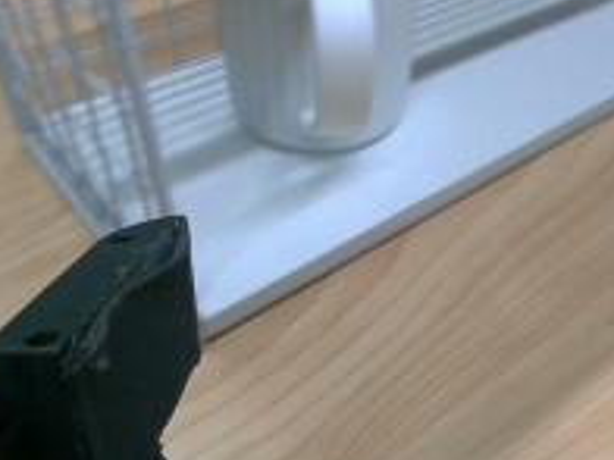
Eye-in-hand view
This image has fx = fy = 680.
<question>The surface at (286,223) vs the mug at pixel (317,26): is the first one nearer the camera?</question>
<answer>no</answer>
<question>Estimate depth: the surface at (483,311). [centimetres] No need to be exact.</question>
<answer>roughly 25 centimetres</answer>
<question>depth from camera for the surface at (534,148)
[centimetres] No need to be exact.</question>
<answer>roughly 32 centimetres</answer>
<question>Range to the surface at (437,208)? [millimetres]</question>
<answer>roughly 290 millimetres</answer>
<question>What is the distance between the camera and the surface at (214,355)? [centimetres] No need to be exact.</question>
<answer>roughly 24 centimetres</answer>
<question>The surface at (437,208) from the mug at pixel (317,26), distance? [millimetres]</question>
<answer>roughly 103 millimetres</answer>
